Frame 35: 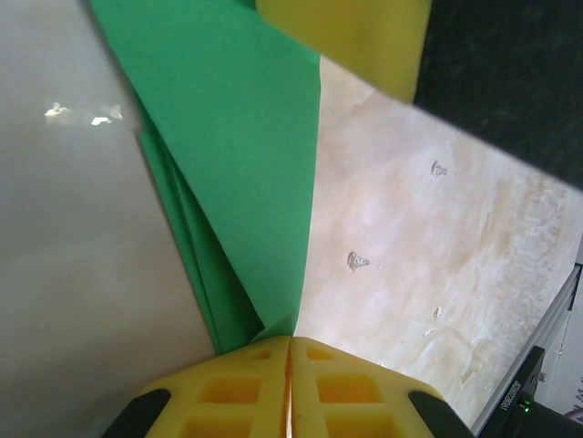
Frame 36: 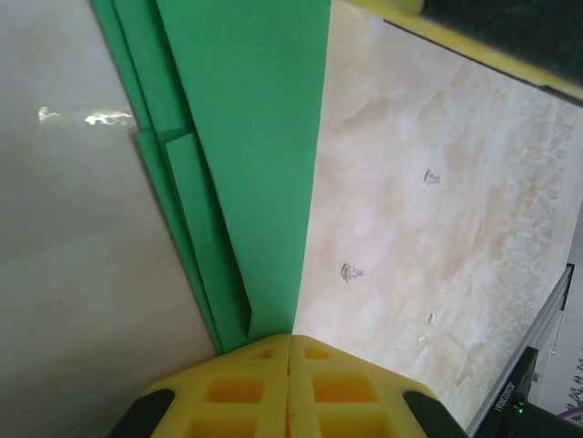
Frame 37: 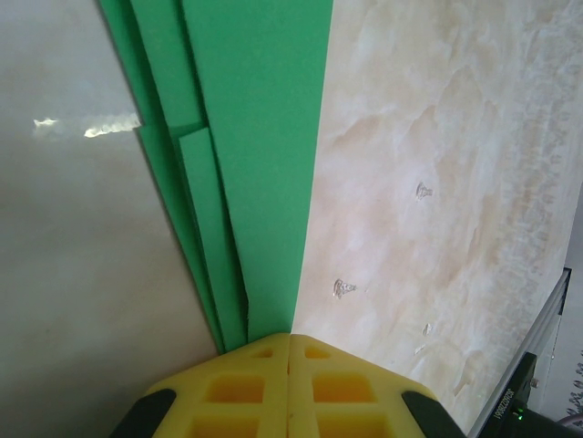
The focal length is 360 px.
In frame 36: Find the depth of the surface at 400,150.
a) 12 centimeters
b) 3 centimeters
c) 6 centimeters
a) 12 centimeters
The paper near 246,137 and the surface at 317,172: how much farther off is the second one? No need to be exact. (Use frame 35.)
2 centimeters
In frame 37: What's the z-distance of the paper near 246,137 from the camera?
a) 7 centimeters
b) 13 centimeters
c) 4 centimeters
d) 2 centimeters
a) 7 centimeters
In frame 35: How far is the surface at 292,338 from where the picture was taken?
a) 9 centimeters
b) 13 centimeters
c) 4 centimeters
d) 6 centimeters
a) 9 centimeters
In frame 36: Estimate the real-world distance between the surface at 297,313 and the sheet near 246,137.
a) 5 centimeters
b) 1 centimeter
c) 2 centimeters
a) 5 centimeters
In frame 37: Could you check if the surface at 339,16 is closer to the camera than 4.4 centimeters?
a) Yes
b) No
b) No
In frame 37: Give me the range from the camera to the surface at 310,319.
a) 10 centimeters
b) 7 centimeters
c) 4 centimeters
a) 10 centimeters
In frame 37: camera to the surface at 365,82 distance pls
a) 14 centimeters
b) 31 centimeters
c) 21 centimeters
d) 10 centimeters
d) 10 centimeters
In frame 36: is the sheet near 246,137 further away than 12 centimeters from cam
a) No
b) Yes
a) No
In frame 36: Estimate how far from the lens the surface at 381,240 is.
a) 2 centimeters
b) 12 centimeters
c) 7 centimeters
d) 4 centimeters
b) 12 centimeters
